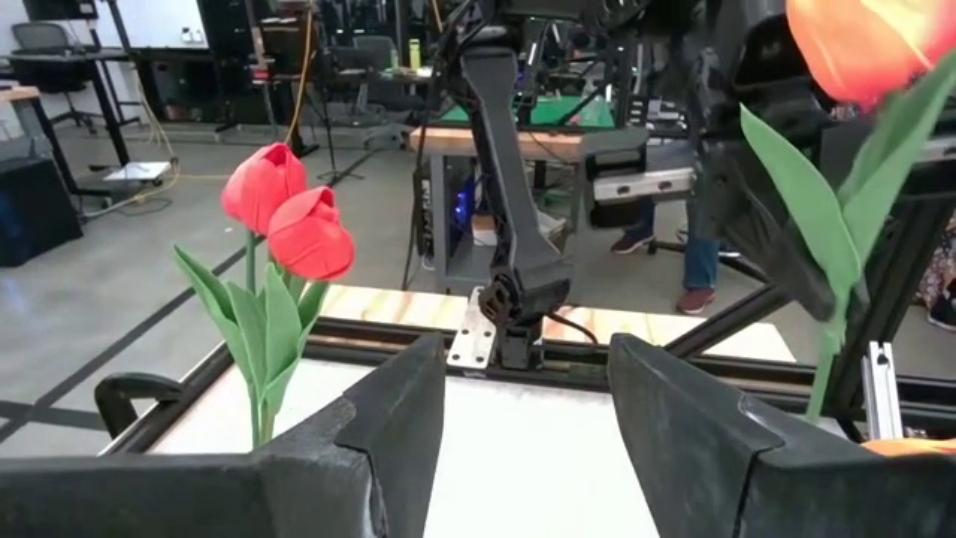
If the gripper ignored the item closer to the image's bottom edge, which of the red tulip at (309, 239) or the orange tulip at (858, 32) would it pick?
The orange tulip
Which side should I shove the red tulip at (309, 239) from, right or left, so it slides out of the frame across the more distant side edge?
Left
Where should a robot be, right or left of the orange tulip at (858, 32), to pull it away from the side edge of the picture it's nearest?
Left
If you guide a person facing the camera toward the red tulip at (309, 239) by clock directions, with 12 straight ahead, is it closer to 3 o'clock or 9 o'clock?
3 o'clock
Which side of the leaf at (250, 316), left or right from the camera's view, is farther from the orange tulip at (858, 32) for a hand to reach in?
Left
